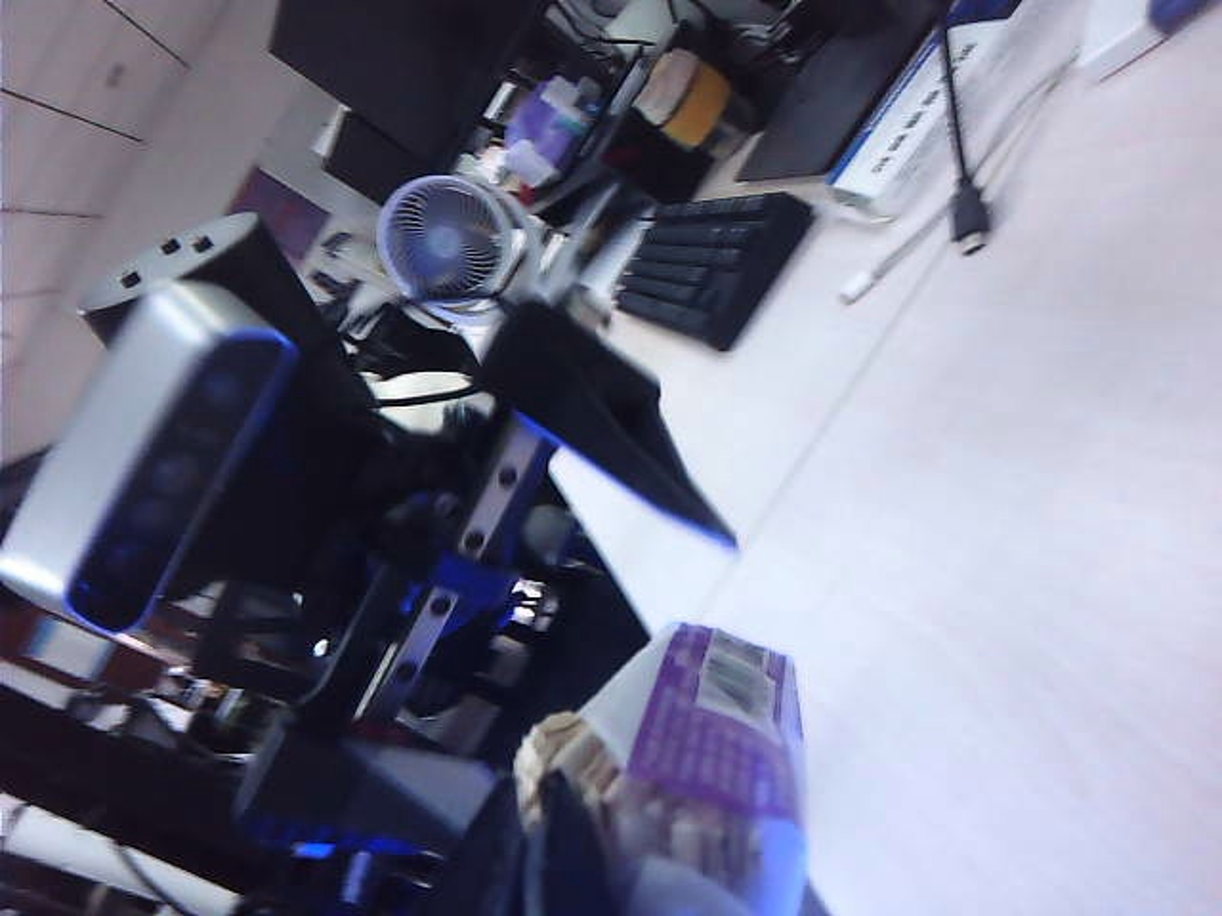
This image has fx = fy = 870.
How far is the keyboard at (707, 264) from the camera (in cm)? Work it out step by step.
Actual span ~ 12.7 cm
Opposite edges: (673, 329), (743, 197)
Span in the image = sqrt((743 - 673)**2 + (329 - 197)**2) = 149 px
Distance from the camera = focal length * actual span / span in the image = 870 * 12.7 / 149 = 74.2 cm
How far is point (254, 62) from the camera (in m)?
4.867
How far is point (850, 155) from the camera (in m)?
0.644
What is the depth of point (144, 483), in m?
0.176
